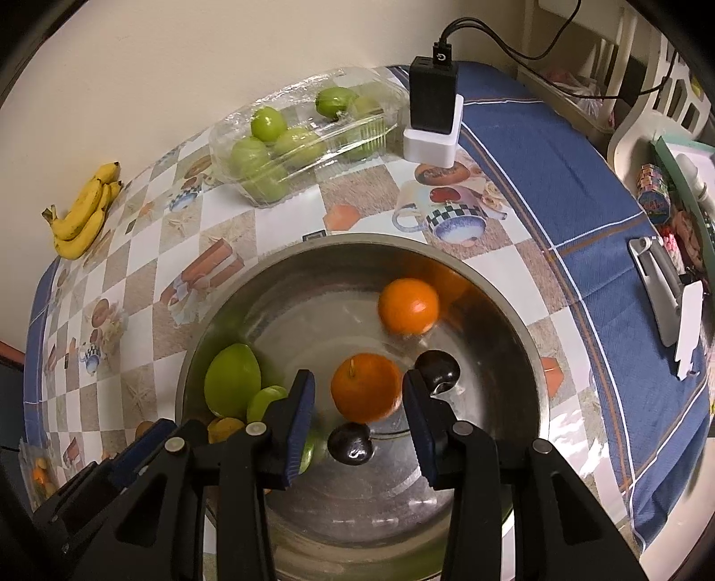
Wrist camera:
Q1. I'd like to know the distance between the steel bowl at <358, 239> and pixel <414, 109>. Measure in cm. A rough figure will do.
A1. 13

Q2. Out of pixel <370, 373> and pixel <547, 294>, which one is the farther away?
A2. pixel <547, 294>

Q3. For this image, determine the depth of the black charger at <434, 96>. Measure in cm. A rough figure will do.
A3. 17

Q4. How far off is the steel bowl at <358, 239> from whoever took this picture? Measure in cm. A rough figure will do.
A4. 17

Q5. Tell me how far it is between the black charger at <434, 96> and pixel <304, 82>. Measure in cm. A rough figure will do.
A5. 17

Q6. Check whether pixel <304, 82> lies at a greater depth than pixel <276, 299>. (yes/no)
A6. Yes.

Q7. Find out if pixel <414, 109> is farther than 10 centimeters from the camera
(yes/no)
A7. Yes.

